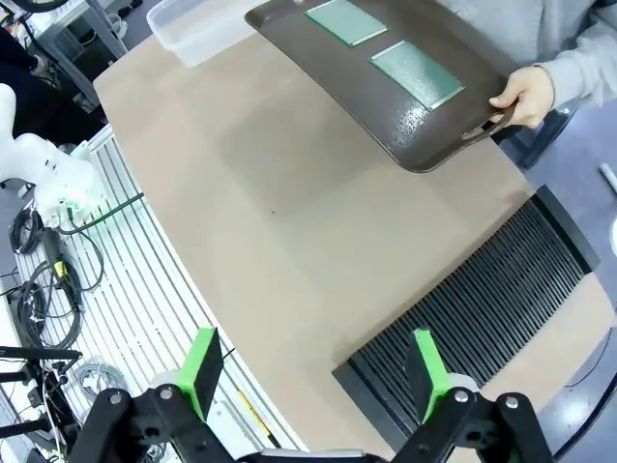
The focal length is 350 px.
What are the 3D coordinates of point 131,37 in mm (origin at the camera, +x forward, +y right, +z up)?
(1861, -1193, 1320)

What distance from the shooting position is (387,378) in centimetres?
48.3

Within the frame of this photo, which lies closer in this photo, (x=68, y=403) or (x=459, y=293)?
(x=459, y=293)

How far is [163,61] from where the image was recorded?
707 mm

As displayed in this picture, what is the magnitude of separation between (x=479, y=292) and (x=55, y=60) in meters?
1.93

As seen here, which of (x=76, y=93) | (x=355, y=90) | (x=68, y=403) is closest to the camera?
(x=355, y=90)

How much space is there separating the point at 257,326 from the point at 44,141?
0.66 meters

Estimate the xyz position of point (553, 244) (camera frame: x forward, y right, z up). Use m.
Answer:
(0.501, 0.431, -0.019)

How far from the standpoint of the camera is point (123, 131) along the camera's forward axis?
67.1 centimetres

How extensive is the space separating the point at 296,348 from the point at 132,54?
0.80m

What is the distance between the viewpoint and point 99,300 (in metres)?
0.73

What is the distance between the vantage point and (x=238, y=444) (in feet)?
1.97

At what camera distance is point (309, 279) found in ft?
1.82

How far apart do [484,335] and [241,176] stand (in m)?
0.49

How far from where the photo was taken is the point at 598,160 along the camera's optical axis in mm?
1359

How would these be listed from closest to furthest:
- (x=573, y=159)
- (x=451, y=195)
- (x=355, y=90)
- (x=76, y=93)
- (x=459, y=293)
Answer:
(x=355, y=90)
(x=459, y=293)
(x=451, y=195)
(x=573, y=159)
(x=76, y=93)

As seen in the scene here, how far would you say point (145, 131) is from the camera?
0.66 metres

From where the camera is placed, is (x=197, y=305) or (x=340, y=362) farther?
(x=197, y=305)

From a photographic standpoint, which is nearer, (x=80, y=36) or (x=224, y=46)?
(x=224, y=46)

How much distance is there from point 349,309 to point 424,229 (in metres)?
0.18

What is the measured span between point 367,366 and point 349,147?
1.220ft

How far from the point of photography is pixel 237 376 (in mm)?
649

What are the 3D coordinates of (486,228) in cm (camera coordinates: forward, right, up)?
(54.2, 30.7, 0.6)
